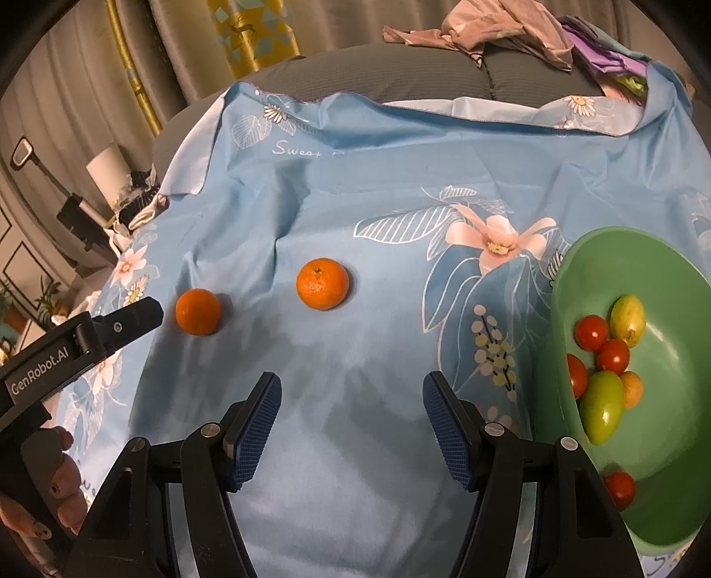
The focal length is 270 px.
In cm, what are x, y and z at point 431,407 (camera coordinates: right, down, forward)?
(3.2, 4.2, 10.5)

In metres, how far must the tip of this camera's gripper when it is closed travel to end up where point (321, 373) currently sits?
0.069

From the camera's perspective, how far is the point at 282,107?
1.164ft

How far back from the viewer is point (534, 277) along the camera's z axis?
0.172 m

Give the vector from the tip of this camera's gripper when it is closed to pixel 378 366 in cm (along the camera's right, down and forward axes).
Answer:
(1.6, 0.6, 5.7)

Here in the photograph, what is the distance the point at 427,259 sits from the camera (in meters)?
0.218

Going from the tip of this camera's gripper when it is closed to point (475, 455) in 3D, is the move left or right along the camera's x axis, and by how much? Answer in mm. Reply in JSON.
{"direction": "right", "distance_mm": 35}

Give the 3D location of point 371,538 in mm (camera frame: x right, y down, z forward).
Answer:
(10, 133, 114)

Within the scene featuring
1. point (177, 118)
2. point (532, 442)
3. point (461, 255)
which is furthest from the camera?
point (177, 118)

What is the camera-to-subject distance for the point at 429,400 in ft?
0.357

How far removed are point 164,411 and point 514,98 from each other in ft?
2.170

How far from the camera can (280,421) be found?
0.574 feet

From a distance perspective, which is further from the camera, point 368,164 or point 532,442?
point 368,164

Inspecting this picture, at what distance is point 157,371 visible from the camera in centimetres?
19.6

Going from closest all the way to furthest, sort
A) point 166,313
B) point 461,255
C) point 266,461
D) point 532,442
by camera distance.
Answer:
point 532,442
point 266,461
point 461,255
point 166,313

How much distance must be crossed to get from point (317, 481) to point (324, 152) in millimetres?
490

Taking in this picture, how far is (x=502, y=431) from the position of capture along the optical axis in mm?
72

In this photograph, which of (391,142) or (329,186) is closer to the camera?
(329,186)

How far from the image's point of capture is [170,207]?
0.474 m

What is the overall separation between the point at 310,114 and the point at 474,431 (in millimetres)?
478

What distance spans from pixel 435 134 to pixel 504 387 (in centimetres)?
44.3

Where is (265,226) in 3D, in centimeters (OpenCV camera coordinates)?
(-9.2, -8.1, 26.2)

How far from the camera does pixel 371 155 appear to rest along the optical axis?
1.309 feet

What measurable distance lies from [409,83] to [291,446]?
0.534 metres

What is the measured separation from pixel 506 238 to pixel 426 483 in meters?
0.209

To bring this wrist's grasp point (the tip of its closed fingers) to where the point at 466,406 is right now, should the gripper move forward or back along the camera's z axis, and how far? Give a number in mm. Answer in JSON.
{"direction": "back", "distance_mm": 40}

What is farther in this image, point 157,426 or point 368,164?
point 368,164
